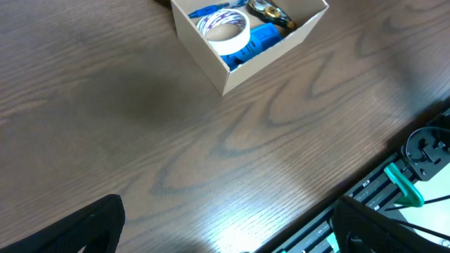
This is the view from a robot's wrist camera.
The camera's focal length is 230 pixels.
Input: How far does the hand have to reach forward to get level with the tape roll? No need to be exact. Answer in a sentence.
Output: Measured along the approach axis, the fingertips are short of the tape roll by 376 millimeters.
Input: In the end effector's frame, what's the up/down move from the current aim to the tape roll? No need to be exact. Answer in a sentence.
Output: Aligning the fingers with the tape roll, as seen in the wrist camera, takes a vertical move of 70 millimeters up.
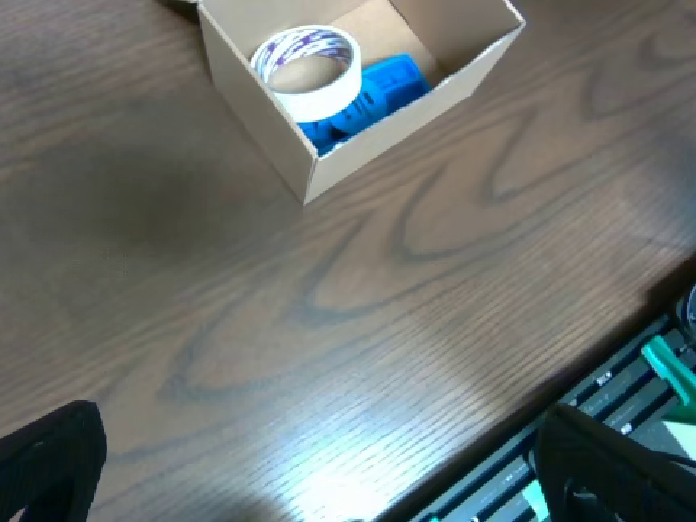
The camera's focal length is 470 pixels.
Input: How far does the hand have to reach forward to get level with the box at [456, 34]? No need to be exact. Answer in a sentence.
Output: Measured along the approach axis, the fingertips are short of the box by 369 millimeters.
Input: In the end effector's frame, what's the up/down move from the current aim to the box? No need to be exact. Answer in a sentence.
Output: Aligning the fingers with the box, as seen in the wrist camera, takes a vertical move of 71 millimeters up.
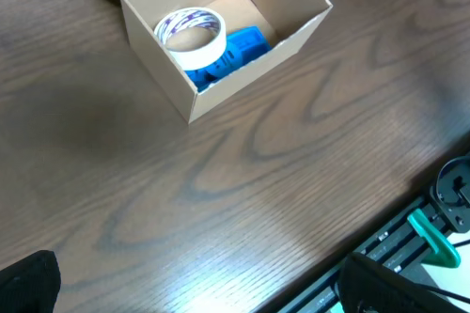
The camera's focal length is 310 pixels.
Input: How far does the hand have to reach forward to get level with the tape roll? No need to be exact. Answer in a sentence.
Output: Measured along the approach axis, the fingertips are short of the tape roll by 374 millimeters.
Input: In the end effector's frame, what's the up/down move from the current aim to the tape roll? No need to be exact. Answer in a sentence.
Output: Aligning the fingers with the tape roll, as seen in the wrist camera, takes a vertical move of 65 millimeters up.
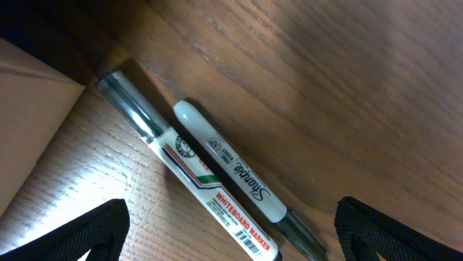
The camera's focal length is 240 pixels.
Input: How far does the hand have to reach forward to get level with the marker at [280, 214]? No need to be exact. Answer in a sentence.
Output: Measured along the approach axis, the fingertips are short of the marker at [280, 214] by 29 millimeters.
